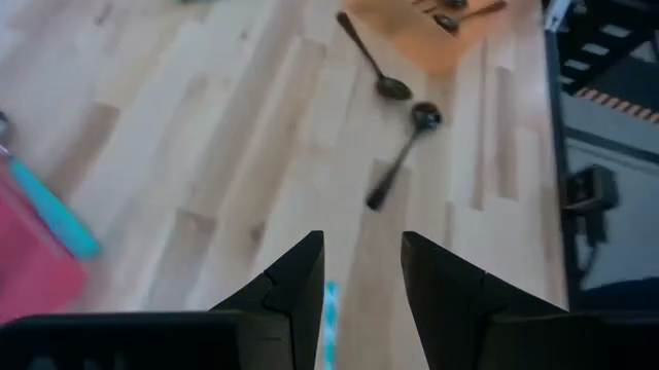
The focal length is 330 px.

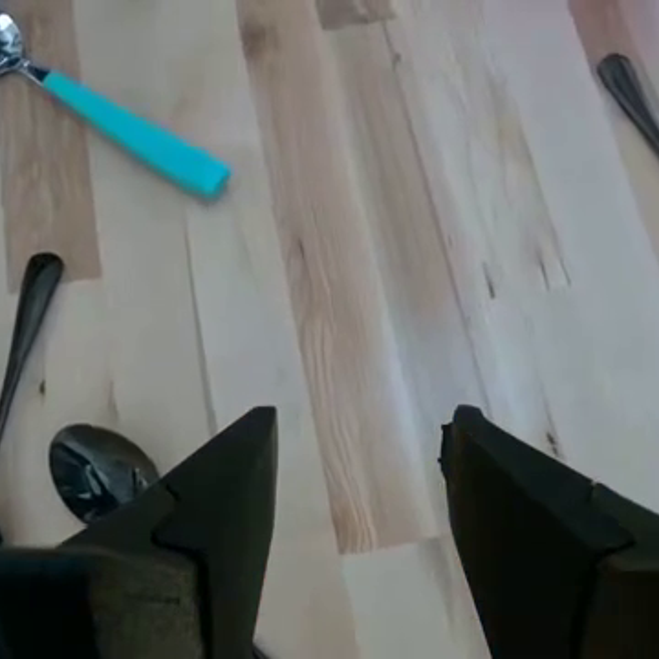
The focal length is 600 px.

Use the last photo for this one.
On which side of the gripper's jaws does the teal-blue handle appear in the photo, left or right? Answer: left
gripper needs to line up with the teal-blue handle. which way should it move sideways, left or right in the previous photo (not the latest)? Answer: left
